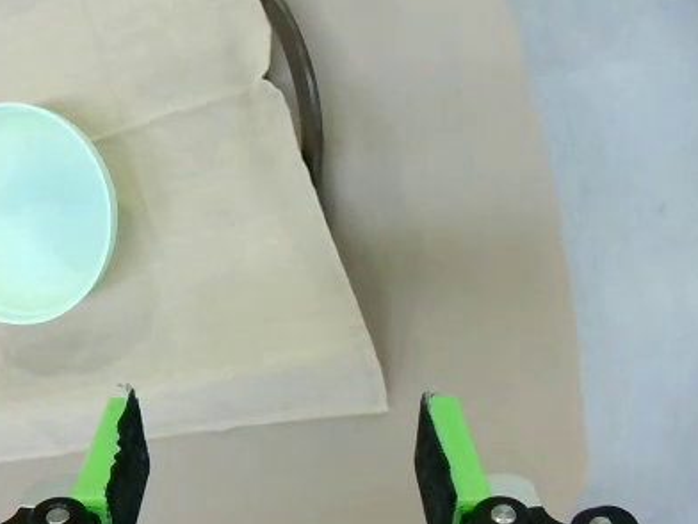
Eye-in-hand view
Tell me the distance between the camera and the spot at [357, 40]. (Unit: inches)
It's about 13.2 in away.
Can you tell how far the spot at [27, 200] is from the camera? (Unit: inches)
The depth is 12.5 in.
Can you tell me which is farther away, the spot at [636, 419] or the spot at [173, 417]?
The spot at [636, 419] is farther.
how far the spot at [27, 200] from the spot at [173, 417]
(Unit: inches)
Close to 6.0 in.
